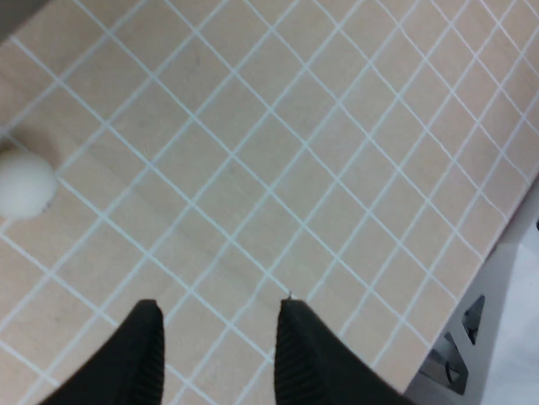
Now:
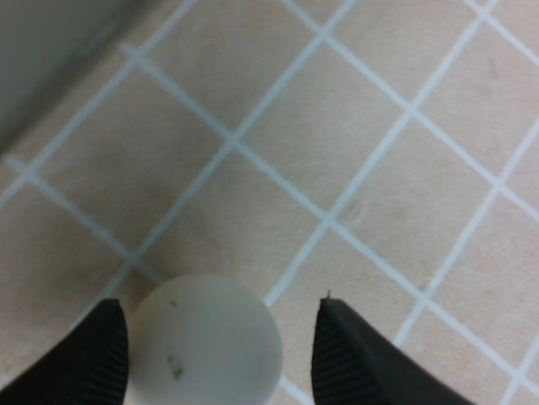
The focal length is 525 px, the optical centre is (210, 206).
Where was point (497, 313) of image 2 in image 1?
[184, 175]
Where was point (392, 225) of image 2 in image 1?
[137, 131]
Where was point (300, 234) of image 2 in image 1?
[91, 132]
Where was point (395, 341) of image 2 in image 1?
[134, 183]
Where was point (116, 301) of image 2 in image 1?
on the gripper
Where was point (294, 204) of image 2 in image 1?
[89, 117]
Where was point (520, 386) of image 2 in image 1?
[191, 208]
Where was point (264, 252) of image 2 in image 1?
[72, 138]
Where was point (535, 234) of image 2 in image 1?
[208, 141]
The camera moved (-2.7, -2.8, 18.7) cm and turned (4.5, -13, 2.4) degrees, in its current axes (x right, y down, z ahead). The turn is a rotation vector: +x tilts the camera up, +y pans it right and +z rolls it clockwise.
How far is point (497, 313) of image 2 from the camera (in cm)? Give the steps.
Same point in image 1: (184, 175)
Lens distortion: small
With the camera's turn undone = (184, 175) rotated by (-4.5, 13, -2.4) degrees = (304, 215)
Disparity in x = 304 - 497 = -193 px
Pixels from centre = 304 - 210 = 94 px
Depth = (focal length * move right - pixels from centre * move ahead) / disparity = (525 * (-2.7) - 94 * 18.7) / (-193) = (-1417.5 - 1757.8) / (-193) = -3175.3 / (-193) = 16.5 cm
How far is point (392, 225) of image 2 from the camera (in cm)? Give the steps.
Same point in image 1: (137, 131)
Lens distortion: small
With the camera's turn undone = (137, 131) rotated by (-4.5, 13, -2.4) degrees = (255, 174)
Disparity in x = 255 - 392 = -137 px
Pixels from centre = 255 - 210 = 45 px
Depth = (focal length * move right - pixels from centre * move ahead) / disparity = (525 * (-2.7) - 45 * 18.7) / (-137) = (-1417.5 - 841.5) / (-137) = -2259 / (-137) = 16.5 cm
